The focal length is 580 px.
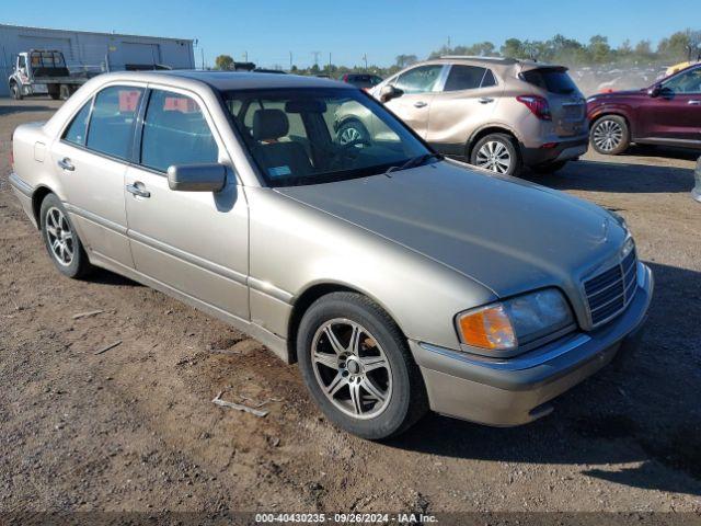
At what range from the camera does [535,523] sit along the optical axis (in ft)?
7.82

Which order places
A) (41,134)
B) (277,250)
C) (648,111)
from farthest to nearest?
(648,111), (41,134), (277,250)

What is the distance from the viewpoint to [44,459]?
2719 mm

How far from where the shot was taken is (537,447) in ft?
9.36

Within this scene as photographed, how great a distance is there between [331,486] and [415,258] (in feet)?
3.52

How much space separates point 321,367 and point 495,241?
1065 millimetres

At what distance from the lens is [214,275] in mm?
3314

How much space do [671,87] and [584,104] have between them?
3296 mm

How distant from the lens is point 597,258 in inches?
110

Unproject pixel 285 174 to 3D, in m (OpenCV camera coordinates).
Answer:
(-0.36, -0.49, 3.23)

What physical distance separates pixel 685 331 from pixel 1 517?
4046mm

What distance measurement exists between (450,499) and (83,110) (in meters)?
3.73

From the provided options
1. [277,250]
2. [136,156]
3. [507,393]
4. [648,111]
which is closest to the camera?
[507,393]

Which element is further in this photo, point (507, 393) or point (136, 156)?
point (136, 156)

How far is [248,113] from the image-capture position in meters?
3.44

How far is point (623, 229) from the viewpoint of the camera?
130 inches

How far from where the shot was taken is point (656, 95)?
34.2ft

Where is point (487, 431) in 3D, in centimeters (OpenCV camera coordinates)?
(70, 86, 298)

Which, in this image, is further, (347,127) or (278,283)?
(347,127)

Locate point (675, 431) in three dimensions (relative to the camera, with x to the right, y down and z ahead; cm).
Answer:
(164, 85, 294)

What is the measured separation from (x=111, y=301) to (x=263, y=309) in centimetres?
192

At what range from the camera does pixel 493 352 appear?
93.7 inches
